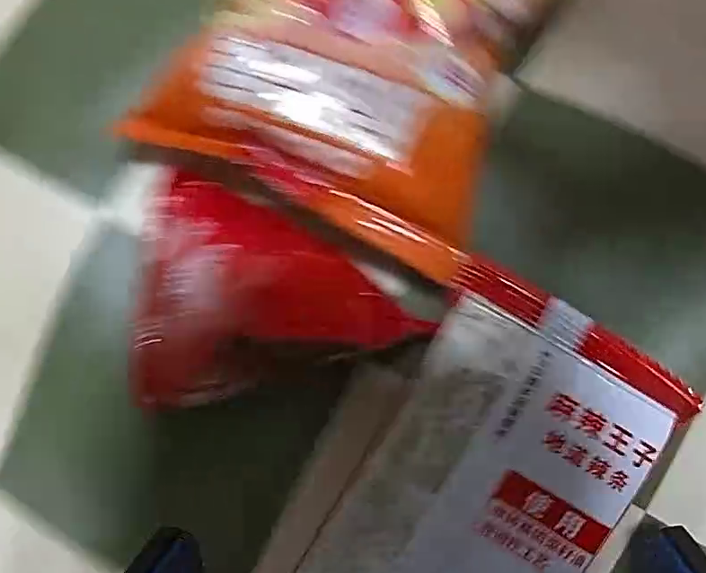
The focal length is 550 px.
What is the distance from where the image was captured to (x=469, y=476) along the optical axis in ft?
0.296

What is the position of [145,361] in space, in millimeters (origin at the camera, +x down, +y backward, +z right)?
(12, -95, -38)

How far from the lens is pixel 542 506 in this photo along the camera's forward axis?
0.286 ft

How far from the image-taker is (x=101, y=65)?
0.109m

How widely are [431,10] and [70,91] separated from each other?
7.9cm

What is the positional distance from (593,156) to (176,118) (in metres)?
0.080

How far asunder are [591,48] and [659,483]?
9.2 centimetres

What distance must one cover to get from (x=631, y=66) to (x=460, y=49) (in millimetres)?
40

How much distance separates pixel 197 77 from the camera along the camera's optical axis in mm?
96

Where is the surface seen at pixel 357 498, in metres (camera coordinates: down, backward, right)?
(0.038, -0.094, 0.000)

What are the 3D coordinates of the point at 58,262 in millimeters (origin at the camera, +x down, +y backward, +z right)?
(-7, -104, -62)

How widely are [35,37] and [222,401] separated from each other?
102 millimetres

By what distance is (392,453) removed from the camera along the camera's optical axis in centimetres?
9.4

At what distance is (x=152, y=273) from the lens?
0.096 metres

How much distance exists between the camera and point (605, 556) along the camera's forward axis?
0.088m

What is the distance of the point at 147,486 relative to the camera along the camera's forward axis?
100mm

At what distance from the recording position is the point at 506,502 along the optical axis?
0.088m

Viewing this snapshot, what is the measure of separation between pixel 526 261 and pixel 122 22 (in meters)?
0.105
